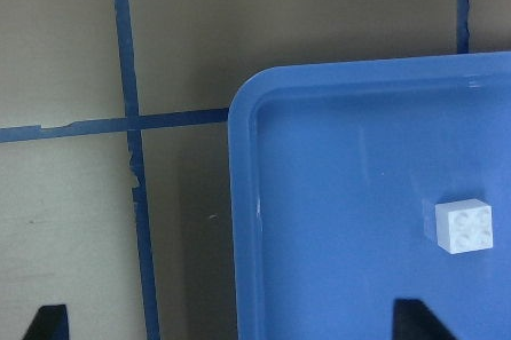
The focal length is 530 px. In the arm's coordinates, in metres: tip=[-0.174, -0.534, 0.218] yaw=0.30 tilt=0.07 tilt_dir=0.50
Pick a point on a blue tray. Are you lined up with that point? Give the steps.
Blue tray: at (348, 150)
Going straight down, the gripper lands at: (184, 173)
Error right in the picture ≈ 0.120 m
Error up in the picture ≈ 0.013 m
Picture right, in the arm's axes = (cos(yaw), sin(yaw)) = (cos(0.30), sin(0.30)) = (0.955, 0.296)
Picture up, in the arm's axes = (-sin(yaw), cos(yaw)) = (-0.296, 0.955)
Move = error right · picture right + error up · picture up = 0.120 · (0.955, 0.296) + 0.013 · (-0.296, 0.955) = (0.111, 0.048) m
Goal = tip + move = (-0.174, -0.534) + (0.111, 0.048) = (-0.063, -0.486) m
Length of the move = √(0.111² + 0.048²) = 0.121 m
Lined up (within 0.02 m)? 0.121 ≥ 0.02, so no
